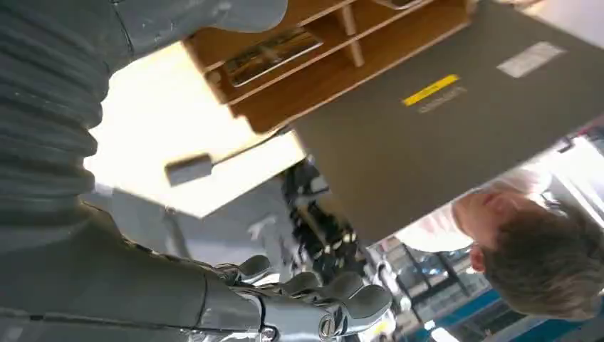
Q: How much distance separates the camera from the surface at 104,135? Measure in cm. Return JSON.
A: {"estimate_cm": 36.5}
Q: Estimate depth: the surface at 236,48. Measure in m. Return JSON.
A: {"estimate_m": 0.197}
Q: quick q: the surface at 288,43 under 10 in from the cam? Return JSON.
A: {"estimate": true}
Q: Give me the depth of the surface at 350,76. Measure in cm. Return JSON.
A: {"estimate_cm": 23.9}
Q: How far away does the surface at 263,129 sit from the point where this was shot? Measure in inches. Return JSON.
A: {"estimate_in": 9.3}
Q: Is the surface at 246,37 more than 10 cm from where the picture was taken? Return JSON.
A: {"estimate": true}
